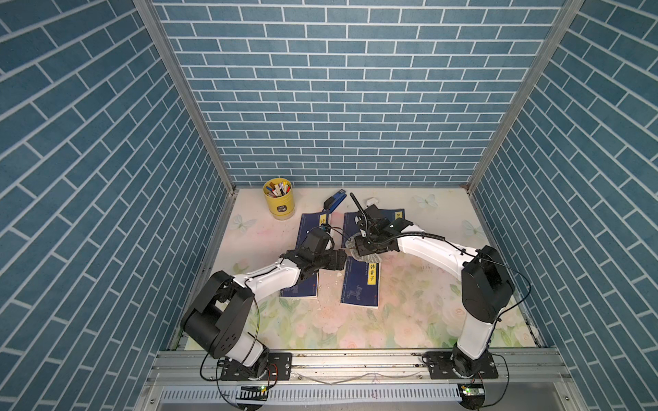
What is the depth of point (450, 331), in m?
0.823
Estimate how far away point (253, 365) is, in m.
0.631
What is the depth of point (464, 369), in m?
0.657
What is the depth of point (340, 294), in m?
0.895
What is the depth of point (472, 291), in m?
0.482
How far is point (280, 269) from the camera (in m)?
0.588
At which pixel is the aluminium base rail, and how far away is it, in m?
(301, 367), 0.764 m
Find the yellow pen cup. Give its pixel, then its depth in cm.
(280, 199), 100.4 cm
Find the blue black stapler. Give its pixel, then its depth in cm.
(330, 204), 110.8 cm
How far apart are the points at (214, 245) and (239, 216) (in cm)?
15.5
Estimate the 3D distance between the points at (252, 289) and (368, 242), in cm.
38.8
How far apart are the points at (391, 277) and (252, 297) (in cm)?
60.0
